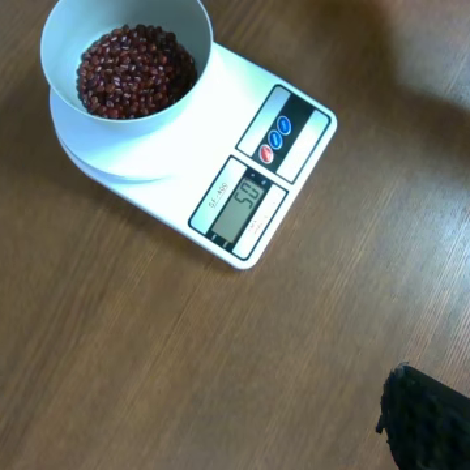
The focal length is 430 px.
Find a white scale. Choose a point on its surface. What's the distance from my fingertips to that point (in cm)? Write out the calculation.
Where the fingertips would meet: pixel (188, 385), depth ≈ 9.5 cm
White scale: pixel (213, 174), depth ≈ 33.7 cm
Ahead = object depth - fingertip depth = 33.7 - 9.5 = 24.2 cm
Right of the fingertips ≈ 1.8 cm
Down from the fingertips ≈ -8.3 cm
Total distance = √(ahead² + right² + down²) = √(24.2² + 1.8² + (-8.3)²) = 25.6 cm
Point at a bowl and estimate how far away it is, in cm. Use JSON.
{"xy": [82, 20], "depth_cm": 32.0}
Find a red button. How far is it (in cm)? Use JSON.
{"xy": [265, 152], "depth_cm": 34.4}
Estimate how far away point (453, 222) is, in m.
0.347
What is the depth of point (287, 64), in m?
0.379
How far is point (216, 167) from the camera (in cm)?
33.8
